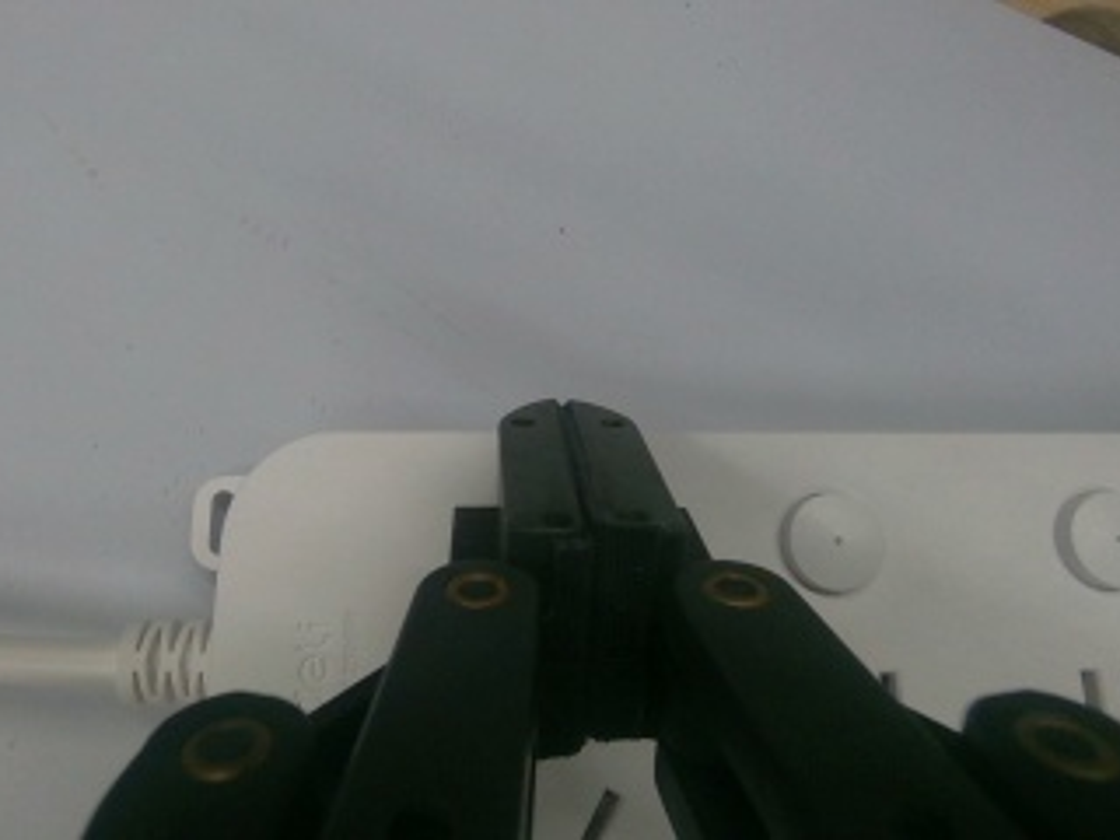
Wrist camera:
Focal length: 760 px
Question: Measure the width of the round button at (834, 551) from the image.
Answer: 1.5 cm

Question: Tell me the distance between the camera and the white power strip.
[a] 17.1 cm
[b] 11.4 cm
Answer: [b] 11.4 cm

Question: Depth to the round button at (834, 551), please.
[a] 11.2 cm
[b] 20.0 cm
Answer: [a] 11.2 cm

